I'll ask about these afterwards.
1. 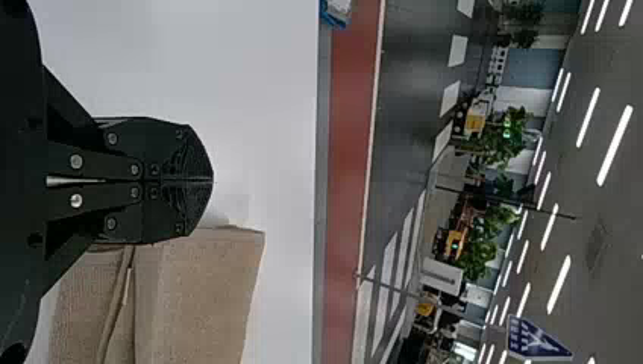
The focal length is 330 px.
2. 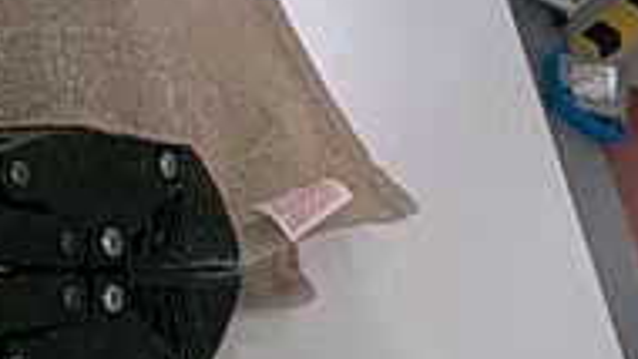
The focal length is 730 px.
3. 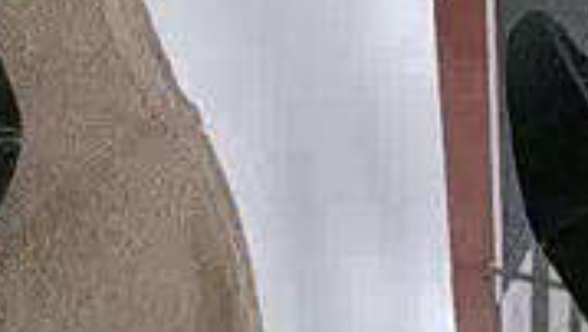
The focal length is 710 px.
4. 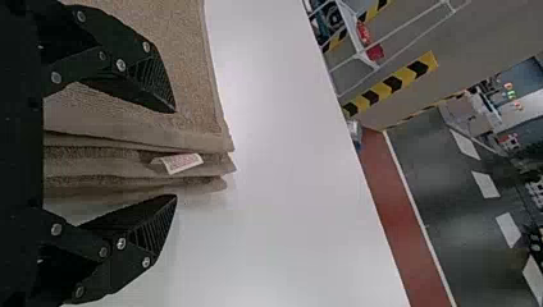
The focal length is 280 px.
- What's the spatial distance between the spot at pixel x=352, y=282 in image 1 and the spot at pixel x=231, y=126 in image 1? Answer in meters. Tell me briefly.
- Roughly 3.61m.
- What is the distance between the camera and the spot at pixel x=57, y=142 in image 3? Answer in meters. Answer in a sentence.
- The camera is 0.22m from the spot at pixel x=57, y=142 in image 3.
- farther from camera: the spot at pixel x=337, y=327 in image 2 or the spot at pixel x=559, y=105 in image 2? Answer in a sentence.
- The spot at pixel x=559, y=105 in image 2 is more distant.
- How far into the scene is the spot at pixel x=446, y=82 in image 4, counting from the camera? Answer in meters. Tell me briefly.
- Estimated at 2.14m.
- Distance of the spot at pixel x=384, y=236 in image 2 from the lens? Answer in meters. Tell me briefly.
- Roughly 0.35m from the viewpoint.
